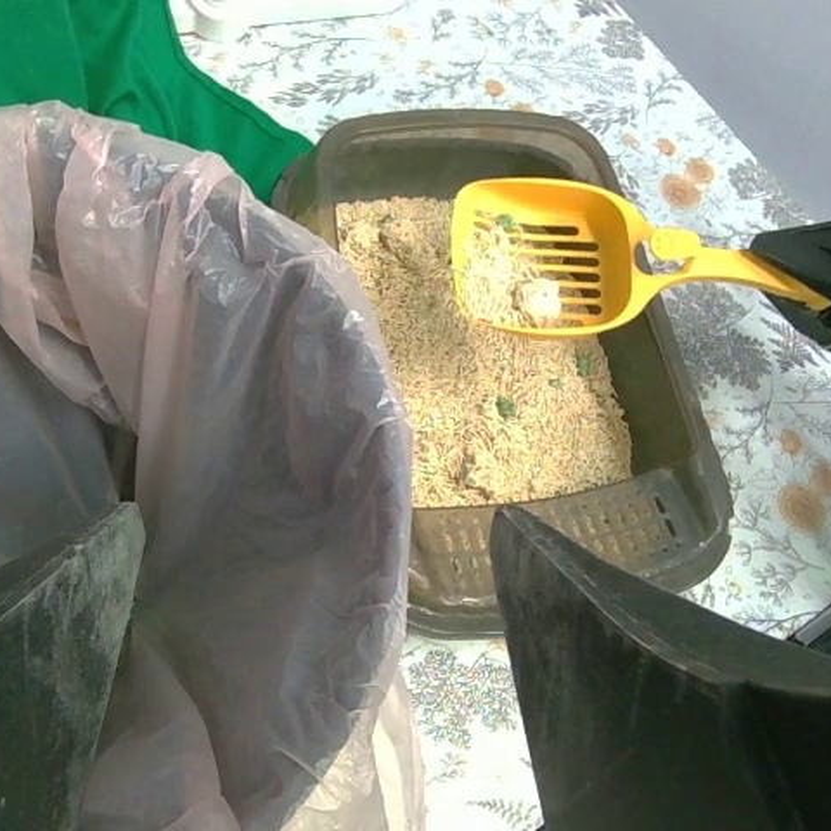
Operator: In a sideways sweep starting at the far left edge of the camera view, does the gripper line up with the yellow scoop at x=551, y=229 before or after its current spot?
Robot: After
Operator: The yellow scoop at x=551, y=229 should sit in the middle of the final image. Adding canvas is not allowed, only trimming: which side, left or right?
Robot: Left
